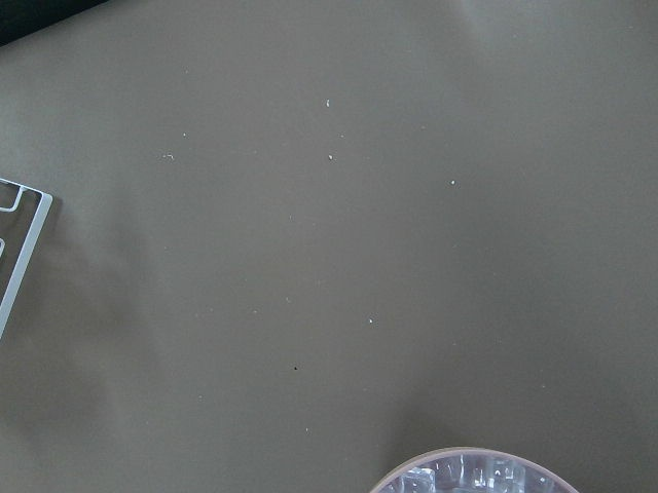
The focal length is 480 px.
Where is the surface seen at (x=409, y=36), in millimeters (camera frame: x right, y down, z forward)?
(79, -210, 470)

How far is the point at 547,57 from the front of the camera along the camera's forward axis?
17.91 inches

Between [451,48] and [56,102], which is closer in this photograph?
[451,48]

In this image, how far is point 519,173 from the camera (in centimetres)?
44.2

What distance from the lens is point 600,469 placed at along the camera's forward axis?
0.401 metres

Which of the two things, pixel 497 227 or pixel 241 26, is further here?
pixel 241 26

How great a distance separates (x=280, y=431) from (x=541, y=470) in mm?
215

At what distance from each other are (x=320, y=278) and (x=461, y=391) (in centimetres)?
16.0

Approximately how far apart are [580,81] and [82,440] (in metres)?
0.573

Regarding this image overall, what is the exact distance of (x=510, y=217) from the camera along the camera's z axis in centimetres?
43.7

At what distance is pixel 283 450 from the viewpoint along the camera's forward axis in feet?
1.395

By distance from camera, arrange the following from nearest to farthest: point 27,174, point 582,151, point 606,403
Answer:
point 606,403
point 582,151
point 27,174

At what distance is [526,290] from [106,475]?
0.416 metres

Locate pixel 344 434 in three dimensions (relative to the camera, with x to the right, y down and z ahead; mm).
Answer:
(14, 164, 422)

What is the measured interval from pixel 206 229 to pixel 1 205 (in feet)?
0.696

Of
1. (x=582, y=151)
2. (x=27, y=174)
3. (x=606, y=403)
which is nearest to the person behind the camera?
(x=606, y=403)

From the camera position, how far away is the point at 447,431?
0.415m

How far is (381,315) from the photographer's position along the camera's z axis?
1.425ft

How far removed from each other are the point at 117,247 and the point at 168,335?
101 millimetres

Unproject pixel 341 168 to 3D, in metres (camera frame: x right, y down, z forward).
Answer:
(0.012, -0.077, 0.457)

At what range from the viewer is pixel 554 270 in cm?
42.7

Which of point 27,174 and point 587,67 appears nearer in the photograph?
point 587,67

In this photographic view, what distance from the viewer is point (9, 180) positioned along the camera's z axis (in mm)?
486
